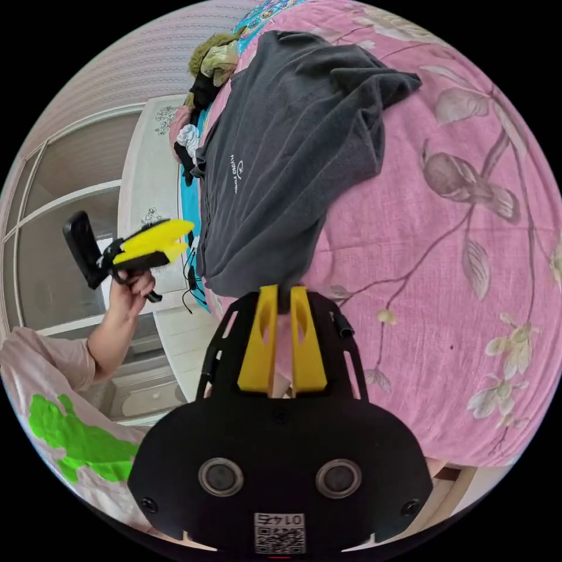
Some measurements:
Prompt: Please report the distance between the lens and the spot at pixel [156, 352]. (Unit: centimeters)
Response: About 85.8 centimeters.

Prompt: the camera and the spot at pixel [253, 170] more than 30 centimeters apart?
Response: No.

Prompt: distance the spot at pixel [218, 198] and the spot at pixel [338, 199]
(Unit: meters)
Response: About 0.246 meters.

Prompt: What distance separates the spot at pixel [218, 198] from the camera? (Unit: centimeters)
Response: About 25.8 centimeters.

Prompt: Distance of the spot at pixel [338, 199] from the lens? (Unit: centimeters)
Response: About 9.1 centimeters.

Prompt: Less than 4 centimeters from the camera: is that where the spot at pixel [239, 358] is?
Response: No.

